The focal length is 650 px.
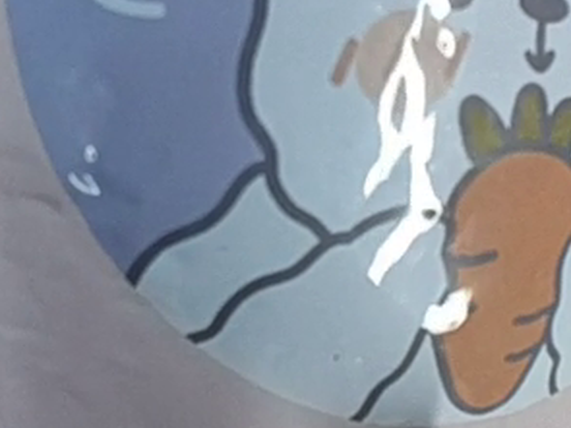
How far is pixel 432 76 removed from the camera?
0.285 feet

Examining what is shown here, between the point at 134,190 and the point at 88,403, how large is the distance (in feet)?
0.10

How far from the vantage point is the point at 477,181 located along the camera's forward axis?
0.09 metres

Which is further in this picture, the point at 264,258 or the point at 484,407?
the point at 484,407

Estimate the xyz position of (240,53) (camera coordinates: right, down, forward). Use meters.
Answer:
(-0.005, -0.020, 0.079)

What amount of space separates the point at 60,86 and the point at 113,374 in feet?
0.13

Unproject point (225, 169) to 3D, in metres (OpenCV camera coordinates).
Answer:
(-0.008, -0.006, 0.082)

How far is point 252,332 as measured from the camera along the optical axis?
3.53 inches

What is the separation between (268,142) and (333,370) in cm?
3.6

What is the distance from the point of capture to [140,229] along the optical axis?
8.1cm

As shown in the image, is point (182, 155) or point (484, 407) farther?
point (484, 407)

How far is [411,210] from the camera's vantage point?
92 millimetres

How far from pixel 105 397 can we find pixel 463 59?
0.07 metres

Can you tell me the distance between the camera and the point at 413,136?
0.291 ft

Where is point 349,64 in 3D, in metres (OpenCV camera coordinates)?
(0.008, -0.019, 0.083)

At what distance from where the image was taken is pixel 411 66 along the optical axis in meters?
0.09

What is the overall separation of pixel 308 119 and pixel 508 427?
72mm

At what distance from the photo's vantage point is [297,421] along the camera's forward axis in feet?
0.32

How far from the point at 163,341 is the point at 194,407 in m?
0.01

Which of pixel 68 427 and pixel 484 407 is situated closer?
pixel 68 427

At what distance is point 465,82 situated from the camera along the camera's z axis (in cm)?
8.9
